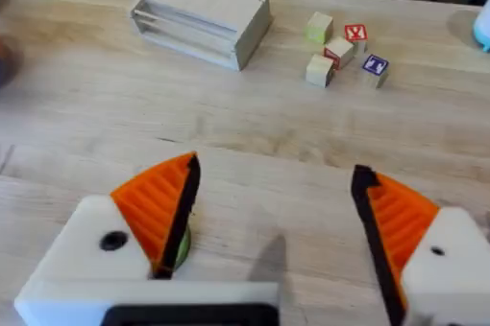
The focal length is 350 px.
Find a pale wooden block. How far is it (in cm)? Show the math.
Pixel: (320, 67)
Edge pixels: (315, 84), (324, 57)
Size in pixels = sqrt((324 - 315)**2 + (84 - 57)**2) = 28 px
True size ~ 3.9 cm
Depth = focal length * true size / size in pixels = 350 * 3.9 / 28 = 48.8 cm
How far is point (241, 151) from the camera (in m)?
0.47
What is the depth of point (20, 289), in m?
0.41
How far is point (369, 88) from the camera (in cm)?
49.8
